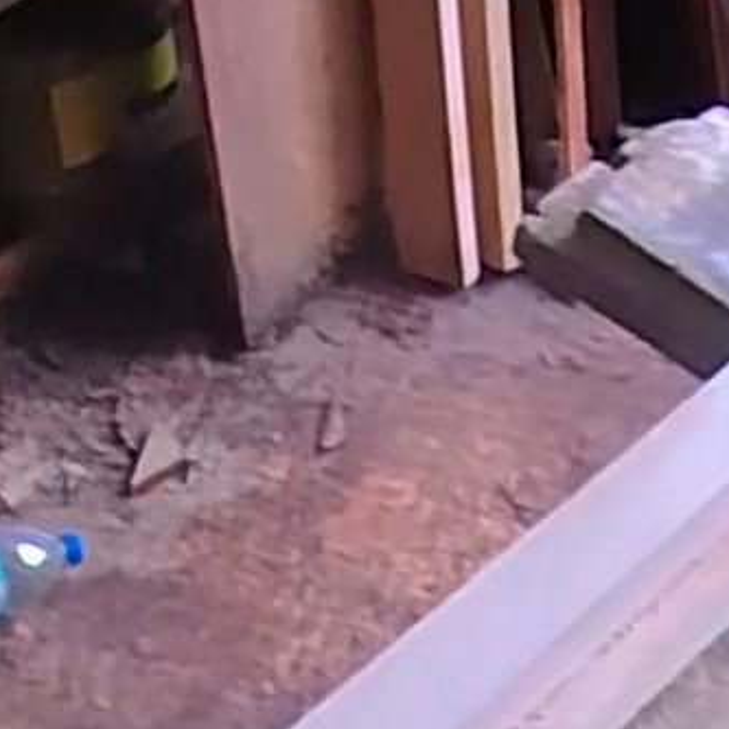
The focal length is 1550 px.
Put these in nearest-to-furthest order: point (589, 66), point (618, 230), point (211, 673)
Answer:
point (618, 230), point (211, 673), point (589, 66)

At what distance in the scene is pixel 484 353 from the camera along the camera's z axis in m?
1.850

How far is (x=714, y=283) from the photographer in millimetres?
729

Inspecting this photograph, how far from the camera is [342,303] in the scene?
1890mm

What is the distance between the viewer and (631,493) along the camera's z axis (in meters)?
0.544

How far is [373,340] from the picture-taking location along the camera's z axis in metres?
1.885

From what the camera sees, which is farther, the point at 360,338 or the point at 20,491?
the point at 360,338

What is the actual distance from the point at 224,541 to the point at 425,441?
25.1cm

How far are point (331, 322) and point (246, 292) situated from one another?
0.141 m

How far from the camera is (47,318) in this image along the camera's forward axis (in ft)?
5.877

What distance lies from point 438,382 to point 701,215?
1.069 metres

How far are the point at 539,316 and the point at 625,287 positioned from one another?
1116 mm

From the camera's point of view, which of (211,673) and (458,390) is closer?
(211,673)

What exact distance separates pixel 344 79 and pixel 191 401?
414 millimetres

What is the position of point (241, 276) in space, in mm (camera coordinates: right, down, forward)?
(-142, -101, 1780)

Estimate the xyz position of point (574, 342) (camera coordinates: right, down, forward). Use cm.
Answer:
(24.6, -2.7, 184.7)

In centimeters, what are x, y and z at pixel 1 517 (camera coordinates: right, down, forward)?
(-38.0, 16.0, 161.4)

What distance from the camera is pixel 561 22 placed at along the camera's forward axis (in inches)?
83.77

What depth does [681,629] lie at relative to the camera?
575 mm

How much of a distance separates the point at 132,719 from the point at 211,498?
0.265 meters

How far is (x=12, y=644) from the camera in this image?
1.526 m

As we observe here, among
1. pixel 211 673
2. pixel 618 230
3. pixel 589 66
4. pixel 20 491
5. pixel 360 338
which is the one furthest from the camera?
pixel 589 66

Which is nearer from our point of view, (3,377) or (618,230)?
(618,230)
